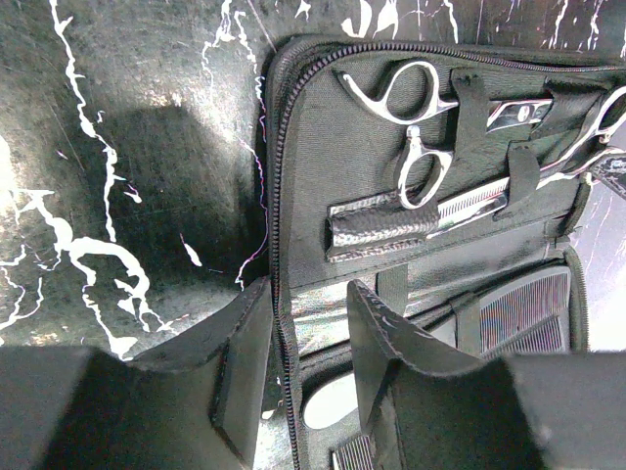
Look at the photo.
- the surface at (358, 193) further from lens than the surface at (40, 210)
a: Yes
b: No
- a
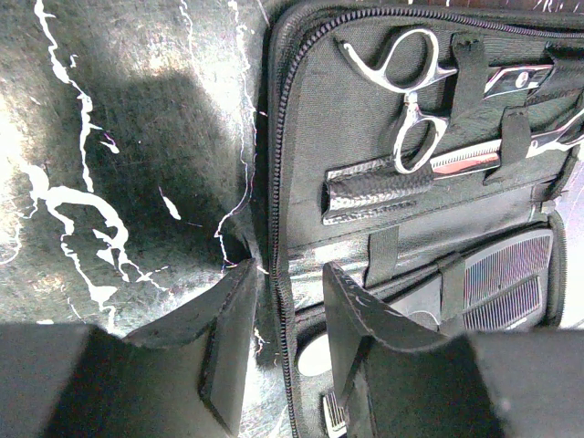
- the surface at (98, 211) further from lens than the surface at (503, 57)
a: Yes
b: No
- b
